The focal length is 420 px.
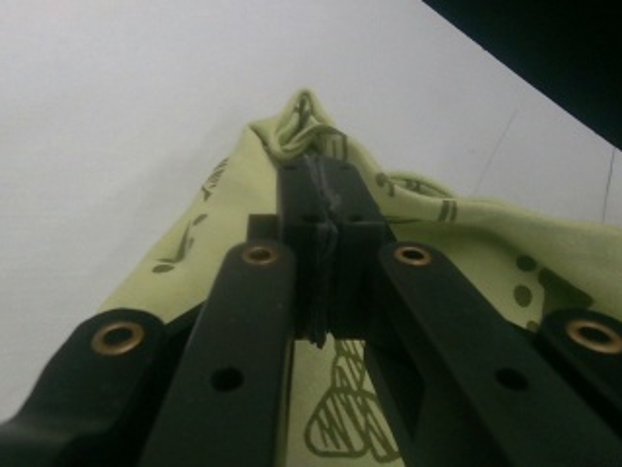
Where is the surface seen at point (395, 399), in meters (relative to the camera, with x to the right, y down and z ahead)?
(0.015, 0.030, 0.077)

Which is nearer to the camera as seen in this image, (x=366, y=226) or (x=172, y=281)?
(x=366, y=226)

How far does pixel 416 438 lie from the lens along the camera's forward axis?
6.7cm

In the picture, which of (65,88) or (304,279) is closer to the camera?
(304,279)

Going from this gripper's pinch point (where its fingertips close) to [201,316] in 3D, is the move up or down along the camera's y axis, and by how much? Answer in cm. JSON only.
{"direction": "down", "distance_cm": 1.7}

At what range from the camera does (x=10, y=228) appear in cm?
14.3

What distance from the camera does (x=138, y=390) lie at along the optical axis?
5.4 cm

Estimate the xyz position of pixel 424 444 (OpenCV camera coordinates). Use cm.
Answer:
(1.7, 3.2, 6.5)

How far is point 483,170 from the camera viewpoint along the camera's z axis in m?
0.29

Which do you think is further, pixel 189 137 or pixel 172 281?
pixel 189 137

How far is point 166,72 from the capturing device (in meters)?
0.21

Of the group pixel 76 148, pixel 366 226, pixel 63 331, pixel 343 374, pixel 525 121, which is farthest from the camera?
pixel 525 121

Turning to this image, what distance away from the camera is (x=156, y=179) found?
179 mm

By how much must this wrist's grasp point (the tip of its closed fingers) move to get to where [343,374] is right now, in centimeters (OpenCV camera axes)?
(1.0, 4.1, 0.2)

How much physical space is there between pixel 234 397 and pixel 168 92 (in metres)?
0.19

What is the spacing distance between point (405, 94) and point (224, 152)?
0.506 ft

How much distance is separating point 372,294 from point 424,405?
27mm

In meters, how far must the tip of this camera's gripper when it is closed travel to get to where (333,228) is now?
0.02

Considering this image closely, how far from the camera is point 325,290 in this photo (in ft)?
0.30

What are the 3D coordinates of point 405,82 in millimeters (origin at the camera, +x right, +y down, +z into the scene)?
(67, -108, 306)

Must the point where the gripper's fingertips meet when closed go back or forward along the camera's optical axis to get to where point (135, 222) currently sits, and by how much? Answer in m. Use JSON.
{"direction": "forward", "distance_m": 0.057}

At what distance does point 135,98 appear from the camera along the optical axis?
197mm

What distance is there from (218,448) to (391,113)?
0.862 feet

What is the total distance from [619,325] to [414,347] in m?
0.03

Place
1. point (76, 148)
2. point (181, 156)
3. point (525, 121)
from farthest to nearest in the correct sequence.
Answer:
point (525, 121)
point (181, 156)
point (76, 148)

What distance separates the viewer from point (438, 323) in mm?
64

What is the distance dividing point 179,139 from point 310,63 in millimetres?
117
